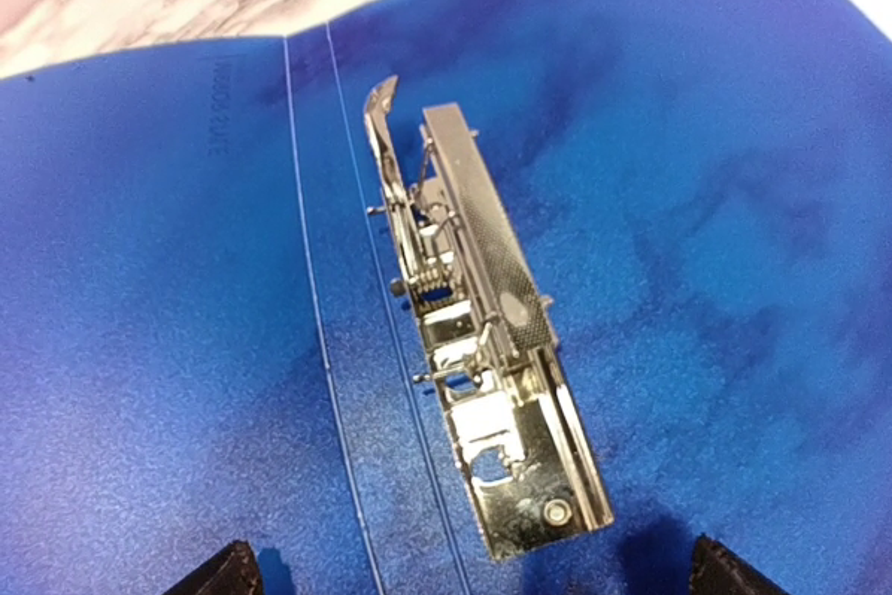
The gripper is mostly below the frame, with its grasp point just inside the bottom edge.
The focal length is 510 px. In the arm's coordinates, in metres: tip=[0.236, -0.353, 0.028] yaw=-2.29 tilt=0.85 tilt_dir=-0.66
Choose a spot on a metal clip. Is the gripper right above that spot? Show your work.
Metal clip: pixel (522, 448)
Where the gripper would land: (477, 576)
Gap right in the image ≈ 0.010 m
Gap up in the image ≈ 0.030 m
Image right, in the arm's axes = (cos(yaw), sin(yaw)) = (cos(-2.29), sin(-2.29)) = (-0.659, -0.752)
Image up, in the arm's axes = (-sin(yaw), cos(yaw)) = (0.752, -0.659)
Move = gap right × image right + gap up × image up = 0.010 × (-0.659, -0.752) + 0.030 × (0.752, -0.659) = (0.016, -0.027) m
Target = tip + move = (0.236, -0.353) + (0.016, -0.027) = (0.252, -0.380) m
Length of the move = √(0.016² + (-0.027)²) = 0.031 m
Lined up (within 0.02 m)? 0.031 ≥ 0.02, so no
